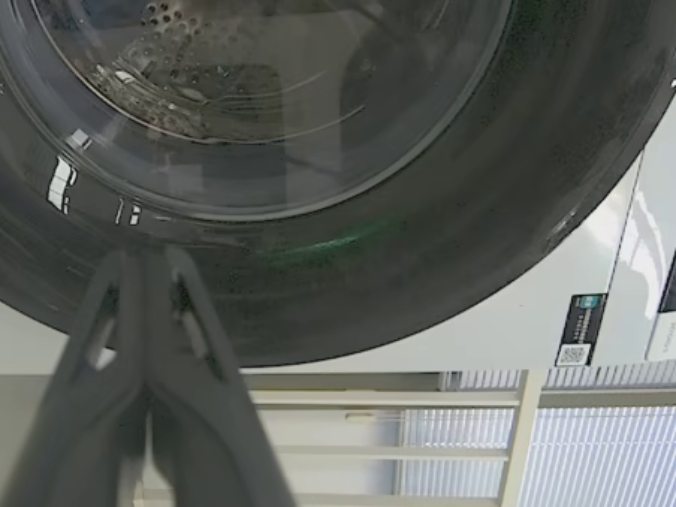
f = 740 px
What's the camera depth reading for point 440,263? (Unit: mm) -> From the lens, point 440,263 is about 434 millimetres away.
What's the camera depth reading for point 80,216? (Unit: mm) -> From the lens, point 80,216 is about 408 millimetres away.
What's the camera depth reading for point 504,57? (Unit: mm) -> From the lens, point 504,57 is about 395 millimetres away.
